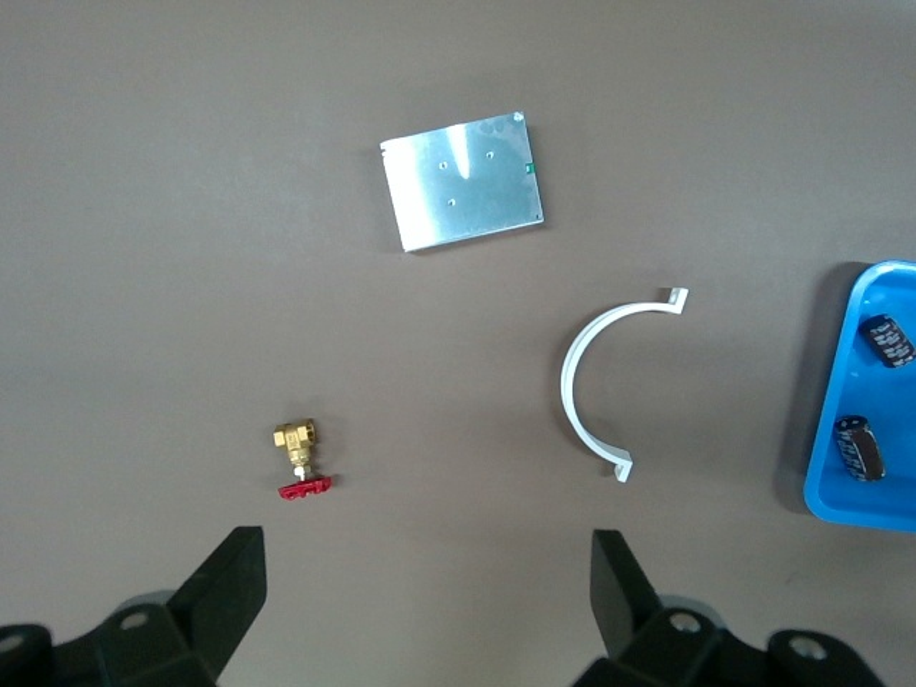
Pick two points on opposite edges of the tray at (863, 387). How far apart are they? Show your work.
Physical size ≈ 24.8 cm
Edge pixels: (860, 278), (860, 524)
Apparent size = 524 − 278 = 246 px
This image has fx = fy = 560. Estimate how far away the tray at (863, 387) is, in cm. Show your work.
Depth = focal length × physical size / apparent size = 560 × 24.8 / 246 = 56.5 cm
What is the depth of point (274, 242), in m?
0.541
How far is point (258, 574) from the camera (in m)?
0.147
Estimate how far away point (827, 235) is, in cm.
54.1
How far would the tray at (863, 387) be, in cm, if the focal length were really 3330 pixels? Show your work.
Depth = focal length × physical size / apparent size = 3330 × 24.8 / 246 = 335.7 cm
